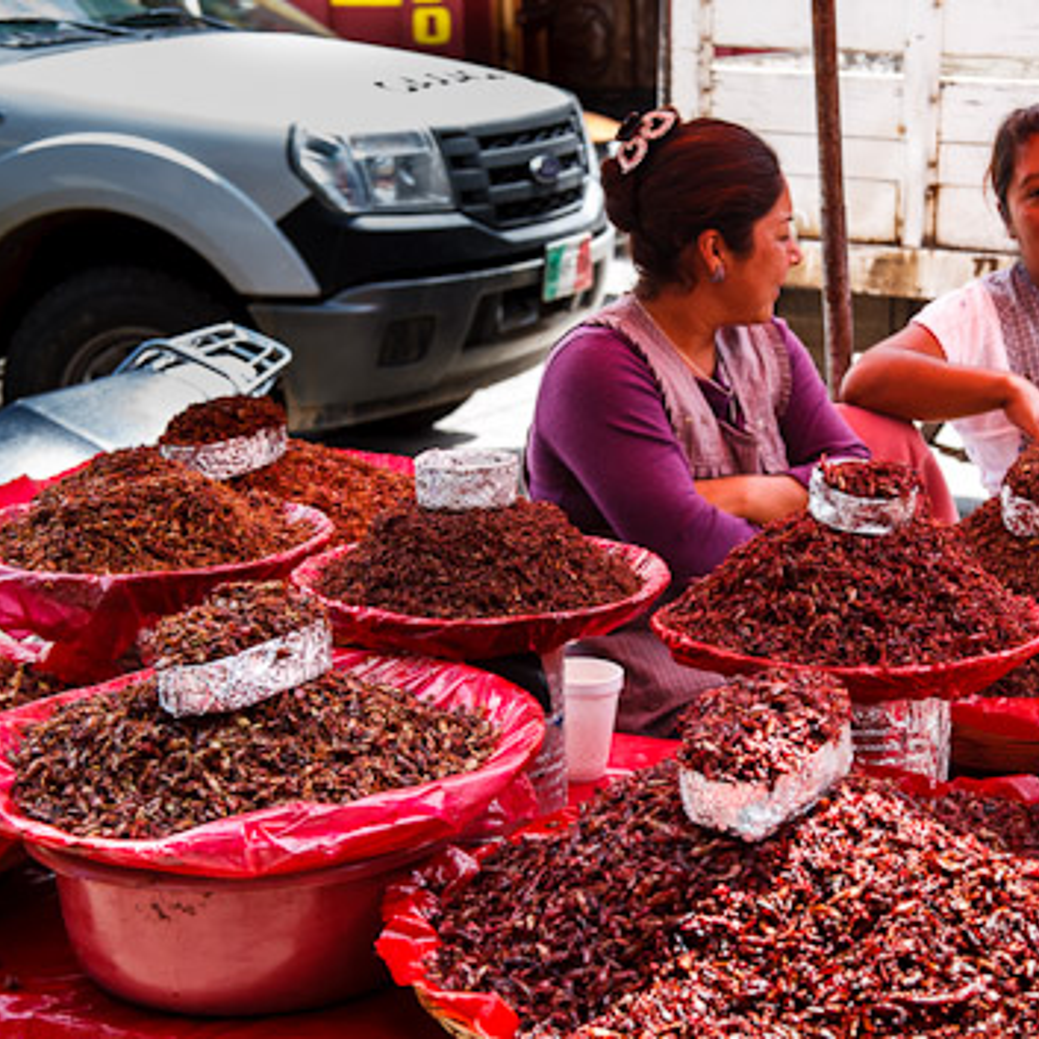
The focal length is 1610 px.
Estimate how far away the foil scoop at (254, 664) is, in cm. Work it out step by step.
Edge pixels: (158, 701), (332, 648)
Actual span ≈ 16.6 cm
Apparent span = √((332 − 158)² + (701 − 648)²) = 182 px
Distance from the camera = focal length × actual span ÷ apparent span = 1610 × 16.6 ÷ 182 = 146.8 cm
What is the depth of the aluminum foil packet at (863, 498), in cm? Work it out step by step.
Edge pixels: (808, 498), (918, 498)
Actual span ≈ 11.9 cm
Apparent span = 918 − 808 = 110 px
Distance from the camera = focal length × actual span ÷ apparent span = 1610 × 11.9 ÷ 110 = 174.2 cm
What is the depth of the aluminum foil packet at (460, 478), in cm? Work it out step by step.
Edge pixels: (413, 480), (521, 475)
Actual span ≈ 12.6 cm
Apparent span = √((521 − 413)² + (480 − 475)²) = 108 px
Distance from the camera = focal length × actual span ÷ apparent span = 1610 × 12.6 ÷ 108 = 187.8 cm
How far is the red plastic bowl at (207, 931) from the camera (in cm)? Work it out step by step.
Edge pixels: (31, 850), (433, 847)
Actual span ≈ 35.7 cm
Apparent span = √((433 − 31)² + (850 − 847)²) = 402 px
Distance from the camera = focal length × actual span ÷ apparent span = 1610 × 35.7 ÷ 402 = 143.0 cm
